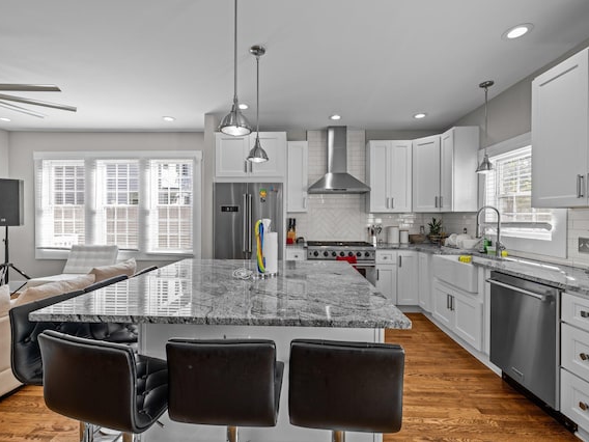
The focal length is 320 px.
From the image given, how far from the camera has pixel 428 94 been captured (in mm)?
3576

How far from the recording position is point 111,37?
247 centimetres

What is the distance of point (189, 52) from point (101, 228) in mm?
3699

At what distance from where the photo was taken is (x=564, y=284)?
1926 mm

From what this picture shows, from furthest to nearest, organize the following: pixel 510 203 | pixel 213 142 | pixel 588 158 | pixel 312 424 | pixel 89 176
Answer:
pixel 89 176
pixel 213 142
pixel 510 203
pixel 588 158
pixel 312 424

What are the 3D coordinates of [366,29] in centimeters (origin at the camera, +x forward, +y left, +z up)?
(234, -52, 139)

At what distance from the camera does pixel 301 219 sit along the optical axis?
503 centimetres

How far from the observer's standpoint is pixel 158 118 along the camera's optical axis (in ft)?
14.9

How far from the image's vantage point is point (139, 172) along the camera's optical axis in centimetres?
515

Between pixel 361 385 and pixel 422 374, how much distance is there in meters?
2.08

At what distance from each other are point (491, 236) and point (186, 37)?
12.2 ft

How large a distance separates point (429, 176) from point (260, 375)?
4074 mm

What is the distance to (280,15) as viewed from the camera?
2169 millimetres

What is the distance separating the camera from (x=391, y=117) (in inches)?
173

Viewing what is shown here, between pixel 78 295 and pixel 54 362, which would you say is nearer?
pixel 54 362

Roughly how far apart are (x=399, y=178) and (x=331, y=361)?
13.2 ft

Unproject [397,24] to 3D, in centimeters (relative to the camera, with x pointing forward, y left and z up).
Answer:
(227, -73, 138)

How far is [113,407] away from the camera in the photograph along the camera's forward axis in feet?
3.34

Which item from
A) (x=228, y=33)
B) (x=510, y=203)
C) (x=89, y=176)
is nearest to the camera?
(x=228, y=33)

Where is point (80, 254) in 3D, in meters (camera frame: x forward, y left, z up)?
(4.82, 3.22, -0.51)

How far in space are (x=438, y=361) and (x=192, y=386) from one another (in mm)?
2648

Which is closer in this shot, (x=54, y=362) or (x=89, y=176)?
(x=54, y=362)

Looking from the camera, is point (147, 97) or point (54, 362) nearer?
point (54, 362)
